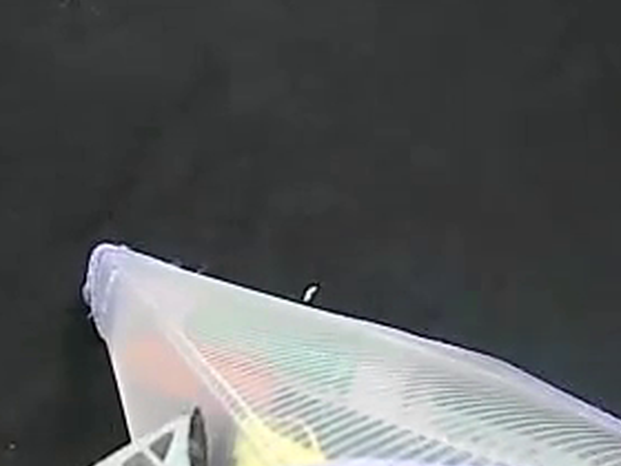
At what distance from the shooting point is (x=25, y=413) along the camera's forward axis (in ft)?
0.910

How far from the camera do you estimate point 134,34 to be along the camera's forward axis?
331 mm

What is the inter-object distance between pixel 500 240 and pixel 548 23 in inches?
3.68

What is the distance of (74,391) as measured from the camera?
0.930ft

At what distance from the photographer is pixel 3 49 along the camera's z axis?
12.44 inches

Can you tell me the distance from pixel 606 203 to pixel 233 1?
0.149 m

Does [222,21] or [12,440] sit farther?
[222,21]

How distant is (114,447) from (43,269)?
0.056 metres

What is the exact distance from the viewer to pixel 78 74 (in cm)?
32.0

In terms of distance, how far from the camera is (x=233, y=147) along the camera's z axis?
32.7cm

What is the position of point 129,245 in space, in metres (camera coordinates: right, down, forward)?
(-0.055, 0.004, 0.306)

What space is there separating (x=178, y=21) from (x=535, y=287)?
14.9cm

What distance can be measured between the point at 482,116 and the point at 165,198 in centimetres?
12.0

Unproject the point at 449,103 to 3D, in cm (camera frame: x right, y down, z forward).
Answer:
(4.9, -4.6, 35.7)

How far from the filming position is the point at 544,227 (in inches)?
13.80

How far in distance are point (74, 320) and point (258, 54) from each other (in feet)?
0.366

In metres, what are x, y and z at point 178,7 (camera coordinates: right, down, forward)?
(-0.044, -0.075, 0.339)

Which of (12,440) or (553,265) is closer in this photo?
(12,440)

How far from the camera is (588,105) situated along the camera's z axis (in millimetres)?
375

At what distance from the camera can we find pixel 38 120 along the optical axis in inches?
12.24
